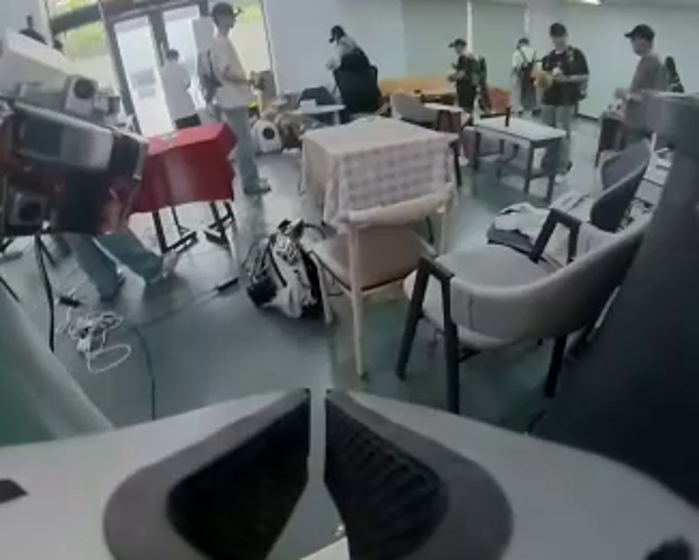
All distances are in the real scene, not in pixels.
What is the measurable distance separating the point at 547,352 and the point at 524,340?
83.2 centimetres

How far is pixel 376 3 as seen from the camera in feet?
12.15

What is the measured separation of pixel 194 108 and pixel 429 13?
367.1 cm

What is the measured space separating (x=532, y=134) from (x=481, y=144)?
2.227ft

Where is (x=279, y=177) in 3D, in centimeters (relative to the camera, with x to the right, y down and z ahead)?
(-69.0, -102.5, 306.7)

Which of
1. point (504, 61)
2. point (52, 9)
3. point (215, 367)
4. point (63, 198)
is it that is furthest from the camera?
point (504, 61)

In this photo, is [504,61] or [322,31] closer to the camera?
[322,31]

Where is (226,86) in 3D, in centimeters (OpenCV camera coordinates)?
(-111.2, -175.7, 249.5)

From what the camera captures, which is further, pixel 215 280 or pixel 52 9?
pixel 52 9

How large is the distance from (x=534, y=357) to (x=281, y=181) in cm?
254.9

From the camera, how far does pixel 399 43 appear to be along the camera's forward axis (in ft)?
13.34

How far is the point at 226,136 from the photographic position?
6.012 feet

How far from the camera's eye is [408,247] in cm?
116.4

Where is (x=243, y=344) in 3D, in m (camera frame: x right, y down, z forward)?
(-0.470, 0.298, 1.411)

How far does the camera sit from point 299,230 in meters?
1.55

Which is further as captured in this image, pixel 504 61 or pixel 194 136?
pixel 504 61

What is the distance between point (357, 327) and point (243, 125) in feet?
8.08

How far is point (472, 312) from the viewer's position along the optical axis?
67.6 cm

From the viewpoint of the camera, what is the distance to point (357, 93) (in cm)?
314.7

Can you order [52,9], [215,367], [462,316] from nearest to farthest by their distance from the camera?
1. [462,316]
2. [215,367]
3. [52,9]

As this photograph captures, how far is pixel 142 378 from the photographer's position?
1.23 meters

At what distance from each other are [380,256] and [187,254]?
1.50 meters

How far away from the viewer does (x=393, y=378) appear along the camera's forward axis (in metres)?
1.28
